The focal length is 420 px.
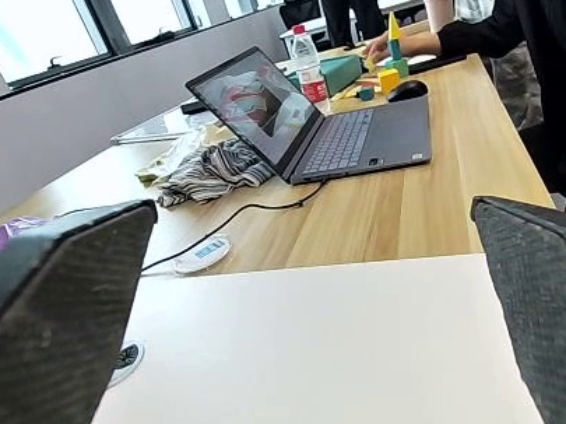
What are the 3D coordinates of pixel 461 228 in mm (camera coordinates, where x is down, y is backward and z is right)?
(19, -481, 207)

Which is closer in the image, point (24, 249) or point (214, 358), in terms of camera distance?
point (24, 249)

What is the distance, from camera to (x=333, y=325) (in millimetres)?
398

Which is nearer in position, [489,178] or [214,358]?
[214,358]

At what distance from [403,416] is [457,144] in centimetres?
48.8

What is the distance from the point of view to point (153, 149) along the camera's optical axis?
1.278m

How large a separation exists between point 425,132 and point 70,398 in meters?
0.744

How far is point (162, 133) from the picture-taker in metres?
1.383

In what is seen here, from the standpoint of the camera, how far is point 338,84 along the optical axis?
3.945ft

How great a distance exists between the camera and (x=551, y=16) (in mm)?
758

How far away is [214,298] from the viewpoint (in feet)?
1.625

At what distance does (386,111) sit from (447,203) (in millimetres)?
423

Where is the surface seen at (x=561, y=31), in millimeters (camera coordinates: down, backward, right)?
(-333, -743, 514)

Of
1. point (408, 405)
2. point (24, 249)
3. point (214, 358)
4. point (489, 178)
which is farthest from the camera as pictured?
point (489, 178)

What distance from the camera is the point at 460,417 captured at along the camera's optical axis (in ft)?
0.939

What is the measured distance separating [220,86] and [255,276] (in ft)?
1.351

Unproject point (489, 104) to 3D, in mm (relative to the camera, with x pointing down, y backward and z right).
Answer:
(-207, -787, 398)

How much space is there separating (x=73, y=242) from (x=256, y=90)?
0.821 m

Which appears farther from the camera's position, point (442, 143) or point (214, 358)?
point (442, 143)

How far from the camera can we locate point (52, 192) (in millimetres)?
1163

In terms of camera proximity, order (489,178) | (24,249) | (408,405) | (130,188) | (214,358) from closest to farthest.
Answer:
(24,249) → (408,405) → (214,358) → (489,178) → (130,188)

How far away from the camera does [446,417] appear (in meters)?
0.290
